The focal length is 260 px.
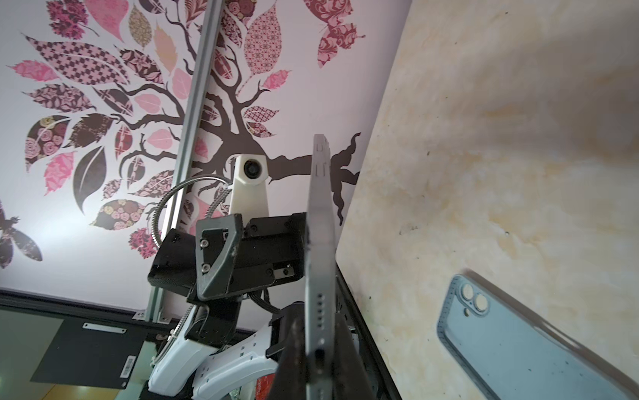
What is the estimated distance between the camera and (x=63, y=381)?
709mm

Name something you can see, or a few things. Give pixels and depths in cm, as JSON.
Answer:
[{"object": "phone", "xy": [320, 275], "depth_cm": 6.4}]

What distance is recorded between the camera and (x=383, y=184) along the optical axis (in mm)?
518

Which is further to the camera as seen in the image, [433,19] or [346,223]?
[346,223]

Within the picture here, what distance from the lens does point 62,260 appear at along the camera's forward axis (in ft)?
2.12

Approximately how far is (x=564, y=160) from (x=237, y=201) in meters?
0.30

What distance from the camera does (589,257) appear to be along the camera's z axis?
184mm

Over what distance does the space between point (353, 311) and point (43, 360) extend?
2.801ft

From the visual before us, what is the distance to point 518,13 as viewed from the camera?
0.28m

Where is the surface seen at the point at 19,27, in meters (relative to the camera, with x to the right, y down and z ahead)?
(-0.650, -0.350, 0.528)

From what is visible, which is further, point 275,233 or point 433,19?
point 433,19

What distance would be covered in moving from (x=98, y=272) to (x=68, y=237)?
10.8 cm

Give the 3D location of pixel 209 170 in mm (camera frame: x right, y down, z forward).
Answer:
(-286, -73, 657)

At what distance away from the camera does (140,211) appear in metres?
0.65

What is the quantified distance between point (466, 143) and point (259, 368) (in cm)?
43.9

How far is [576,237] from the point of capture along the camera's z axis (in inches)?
7.60

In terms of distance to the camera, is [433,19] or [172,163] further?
[172,163]

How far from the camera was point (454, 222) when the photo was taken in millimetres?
313
